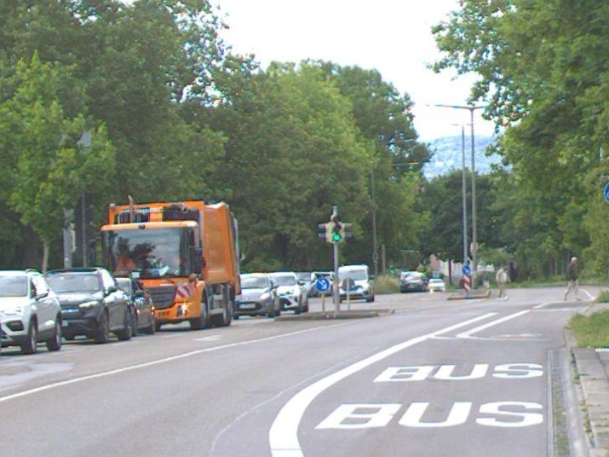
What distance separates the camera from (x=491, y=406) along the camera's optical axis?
28.0 meters

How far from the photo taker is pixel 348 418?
26696 millimetres

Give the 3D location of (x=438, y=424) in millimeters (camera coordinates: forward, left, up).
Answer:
(25480, -1170, -1702)

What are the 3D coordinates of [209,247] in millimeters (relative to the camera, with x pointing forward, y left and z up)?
(74431, 2422, -491)

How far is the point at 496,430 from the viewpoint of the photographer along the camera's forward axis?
82.2 ft

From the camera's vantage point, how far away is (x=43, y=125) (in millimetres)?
76119

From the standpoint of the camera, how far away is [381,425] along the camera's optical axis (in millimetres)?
25659

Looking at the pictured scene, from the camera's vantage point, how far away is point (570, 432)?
958 inches

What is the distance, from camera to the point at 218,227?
7547cm

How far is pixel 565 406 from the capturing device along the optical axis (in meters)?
28.0

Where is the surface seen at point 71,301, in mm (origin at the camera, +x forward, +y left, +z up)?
(56564, 4475, -1393)

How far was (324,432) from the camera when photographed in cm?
2447
